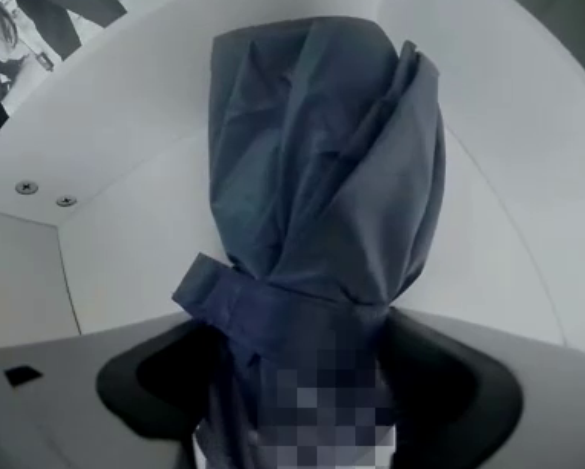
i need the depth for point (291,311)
8.3 centimeters

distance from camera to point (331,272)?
8.5 centimeters

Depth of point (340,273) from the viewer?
8.6 centimeters

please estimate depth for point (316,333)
8.5 centimeters

